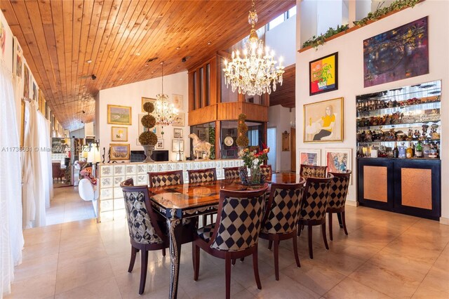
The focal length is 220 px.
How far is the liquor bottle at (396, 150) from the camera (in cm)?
444.9
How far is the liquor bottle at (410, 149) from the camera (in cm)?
427.0
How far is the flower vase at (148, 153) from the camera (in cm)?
386.3
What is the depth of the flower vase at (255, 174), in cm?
287.5
